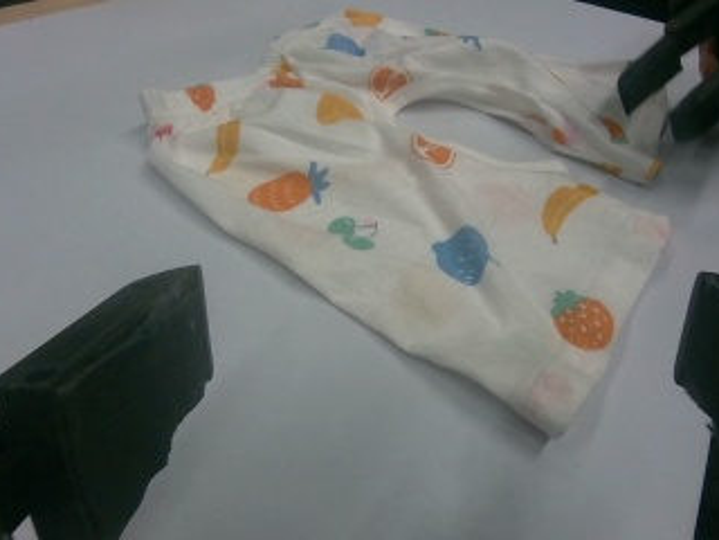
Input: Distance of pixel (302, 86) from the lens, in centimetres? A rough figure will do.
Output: 30 cm.
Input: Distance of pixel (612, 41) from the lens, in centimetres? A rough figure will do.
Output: 43 cm.
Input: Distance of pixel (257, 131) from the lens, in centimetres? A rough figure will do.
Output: 26 cm.
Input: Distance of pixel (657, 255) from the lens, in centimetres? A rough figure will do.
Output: 21 cm.
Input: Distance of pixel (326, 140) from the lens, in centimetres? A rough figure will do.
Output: 26 cm.
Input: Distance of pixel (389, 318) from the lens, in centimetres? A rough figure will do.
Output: 19 cm.
